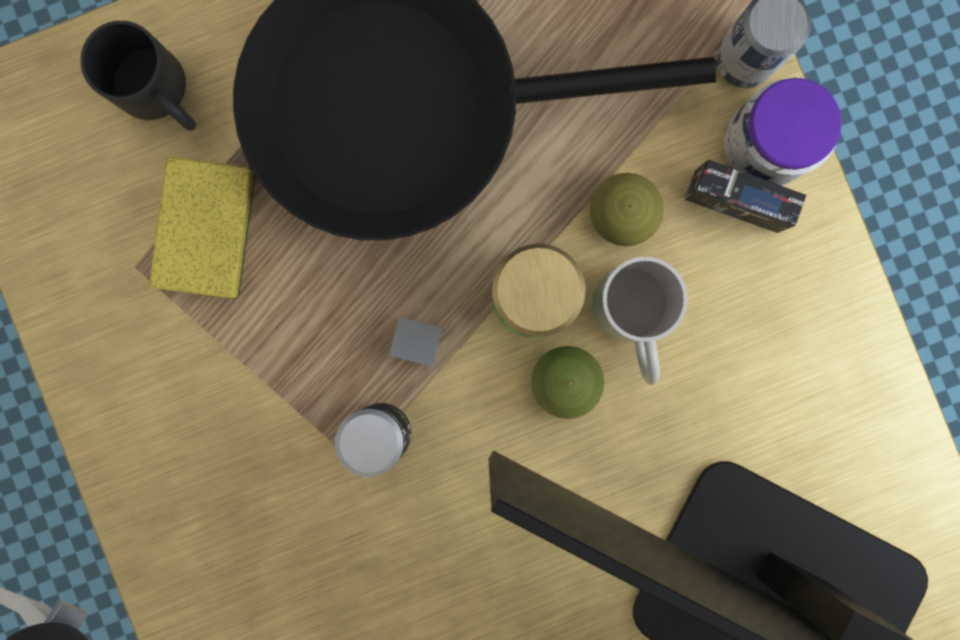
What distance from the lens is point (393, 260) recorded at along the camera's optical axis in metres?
1.184

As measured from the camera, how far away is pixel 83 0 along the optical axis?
190.1cm

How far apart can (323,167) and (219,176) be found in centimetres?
9.0

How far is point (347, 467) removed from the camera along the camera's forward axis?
3.440 ft

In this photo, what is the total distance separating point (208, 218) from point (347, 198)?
0.121 metres

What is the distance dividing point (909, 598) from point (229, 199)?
0.679 meters

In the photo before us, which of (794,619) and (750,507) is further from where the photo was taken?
(750,507)

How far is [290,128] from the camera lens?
118.3 cm

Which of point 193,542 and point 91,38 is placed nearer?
point 91,38

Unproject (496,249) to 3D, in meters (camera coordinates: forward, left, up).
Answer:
(1.184, -0.014, 0.062)

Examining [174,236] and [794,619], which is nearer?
[794,619]

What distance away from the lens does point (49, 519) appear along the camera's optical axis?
188.4 centimetres

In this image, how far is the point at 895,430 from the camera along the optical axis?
1.182m

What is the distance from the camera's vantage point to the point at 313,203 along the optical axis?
1166mm

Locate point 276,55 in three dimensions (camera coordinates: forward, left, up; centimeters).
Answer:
(117.5, 17.7, 23.0)

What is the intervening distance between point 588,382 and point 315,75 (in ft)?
1.177

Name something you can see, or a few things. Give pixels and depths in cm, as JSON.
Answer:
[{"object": "box", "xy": [745, 197], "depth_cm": 111.6}]

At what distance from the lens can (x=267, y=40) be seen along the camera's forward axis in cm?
115.9
